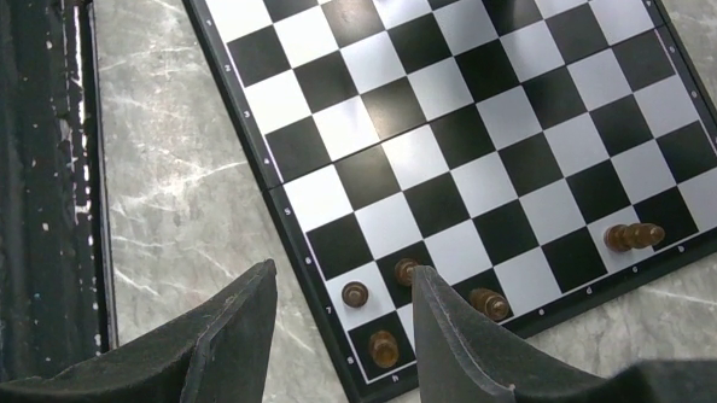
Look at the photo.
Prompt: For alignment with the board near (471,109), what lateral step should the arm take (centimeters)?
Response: 7.2 cm to the right

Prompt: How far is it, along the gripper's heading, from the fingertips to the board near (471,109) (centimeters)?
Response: about 17.4 cm

